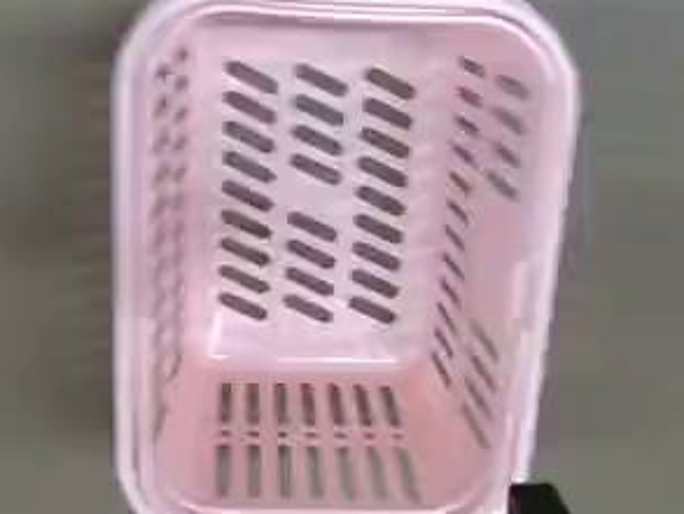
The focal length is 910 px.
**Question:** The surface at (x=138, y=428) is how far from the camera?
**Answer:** 17.2 in

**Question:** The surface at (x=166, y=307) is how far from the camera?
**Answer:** 18.9 in

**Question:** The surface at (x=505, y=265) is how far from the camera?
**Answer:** 17.7 in

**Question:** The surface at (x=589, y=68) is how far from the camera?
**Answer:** 21.6 in

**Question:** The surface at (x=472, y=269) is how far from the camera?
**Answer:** 19.6 in

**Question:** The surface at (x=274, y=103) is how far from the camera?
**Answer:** 21.0 in

